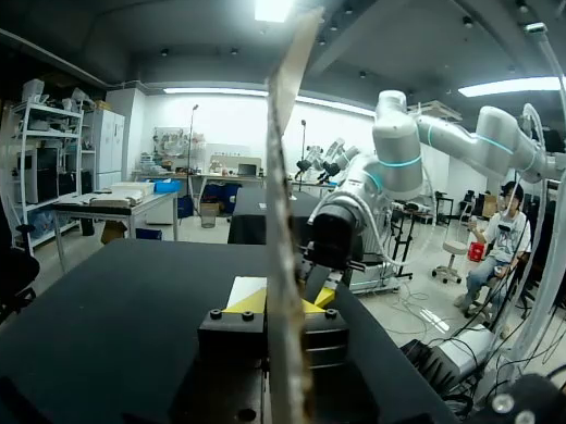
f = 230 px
How far does the camera sit from the spot at 258,264?
2.0 ft

How far away does the spot at 146,72 sit from the point where this was shot?
11.0 ft

Estimate how far from the lens the spot at 121,53 is.
8.6 ft

Which is nearer to the camera, would you say: the spot at 202,174 or the spot at 435,288?
the spot at 435,288

Depth estimate for the spot at 311,271, please.
1.3 ft

How far back from the lens is the spot at 365,117?
15.2 ft

